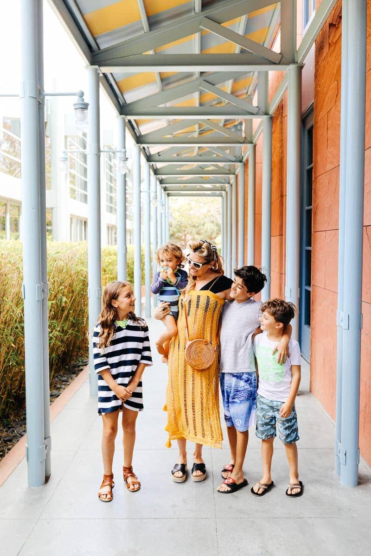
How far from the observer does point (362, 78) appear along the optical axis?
9.81 ft

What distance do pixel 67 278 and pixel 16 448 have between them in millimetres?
2691

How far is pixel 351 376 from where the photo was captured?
310 centimetres

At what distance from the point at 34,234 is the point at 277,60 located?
3.53 m

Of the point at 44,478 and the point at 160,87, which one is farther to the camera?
the point at 160,87

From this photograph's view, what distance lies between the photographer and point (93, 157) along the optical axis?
513cm

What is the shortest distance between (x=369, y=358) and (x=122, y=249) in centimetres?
427

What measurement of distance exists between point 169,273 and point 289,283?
1949 mm

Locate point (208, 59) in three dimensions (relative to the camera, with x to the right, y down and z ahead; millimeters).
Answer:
(246, -2297, 5148)

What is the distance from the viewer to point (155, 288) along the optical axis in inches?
143

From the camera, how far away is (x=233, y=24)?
7.04 metres

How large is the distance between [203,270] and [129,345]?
65cm

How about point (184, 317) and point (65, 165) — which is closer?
point (184, 317)

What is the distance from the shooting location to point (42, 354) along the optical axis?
3189mm

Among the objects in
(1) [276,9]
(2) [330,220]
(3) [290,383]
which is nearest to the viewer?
(3) [290,383]

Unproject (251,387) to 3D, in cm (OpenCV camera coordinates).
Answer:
(40, 67, 300)

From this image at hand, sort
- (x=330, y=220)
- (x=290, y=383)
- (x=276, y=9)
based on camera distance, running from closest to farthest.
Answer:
(x=290, y=383), (x=330, y=220), (x=276, y=9)

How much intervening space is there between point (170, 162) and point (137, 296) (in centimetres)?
381

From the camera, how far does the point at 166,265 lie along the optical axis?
11.8 feet

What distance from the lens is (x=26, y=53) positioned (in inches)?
117

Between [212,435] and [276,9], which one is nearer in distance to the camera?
[212,435]

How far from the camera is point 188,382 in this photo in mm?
3080

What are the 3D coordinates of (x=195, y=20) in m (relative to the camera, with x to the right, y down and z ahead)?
(0.10, -2.70, 5.12)
